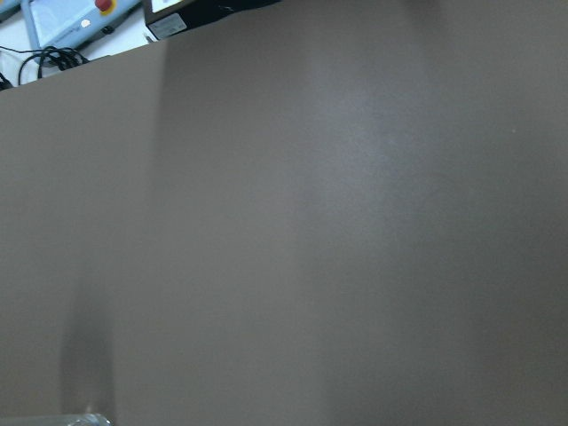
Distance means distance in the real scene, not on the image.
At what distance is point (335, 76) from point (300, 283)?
0.221 meters

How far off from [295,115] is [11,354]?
1.305 feet

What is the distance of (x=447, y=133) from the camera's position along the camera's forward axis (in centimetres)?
37.2

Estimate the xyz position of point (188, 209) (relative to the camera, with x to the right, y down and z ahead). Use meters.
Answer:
(-0.102, -0.002, 0.432)

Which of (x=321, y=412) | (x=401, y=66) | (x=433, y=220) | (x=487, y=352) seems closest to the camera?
(x=487, y=352)

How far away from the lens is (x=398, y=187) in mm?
369

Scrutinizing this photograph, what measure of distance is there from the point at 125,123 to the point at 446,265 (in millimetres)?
402

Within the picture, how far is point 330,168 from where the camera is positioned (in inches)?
15.63

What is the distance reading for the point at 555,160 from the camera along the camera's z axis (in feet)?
1.098

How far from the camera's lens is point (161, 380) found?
1.232 ft

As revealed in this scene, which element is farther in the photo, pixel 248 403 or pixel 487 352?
pixel 248 403

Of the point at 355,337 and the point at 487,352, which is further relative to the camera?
the point at 355,337

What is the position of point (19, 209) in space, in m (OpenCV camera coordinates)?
(-0.333, -0.003, 0.514)

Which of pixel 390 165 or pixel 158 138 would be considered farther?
pixel 158 138

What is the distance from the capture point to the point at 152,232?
437 millimetres

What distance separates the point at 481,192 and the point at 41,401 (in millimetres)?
461

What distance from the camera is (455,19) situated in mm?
412

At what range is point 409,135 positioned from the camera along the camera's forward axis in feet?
1.257

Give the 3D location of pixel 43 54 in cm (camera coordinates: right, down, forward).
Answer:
(-39.7, -25.9, 67.3)

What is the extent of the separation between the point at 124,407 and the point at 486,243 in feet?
1.146

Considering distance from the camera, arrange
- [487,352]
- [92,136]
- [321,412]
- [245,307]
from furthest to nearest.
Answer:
[92,136]
[245,307]
[321,412]
[487,352]

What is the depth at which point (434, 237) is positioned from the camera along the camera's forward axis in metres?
0.343

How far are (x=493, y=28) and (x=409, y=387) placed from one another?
1.109 ft
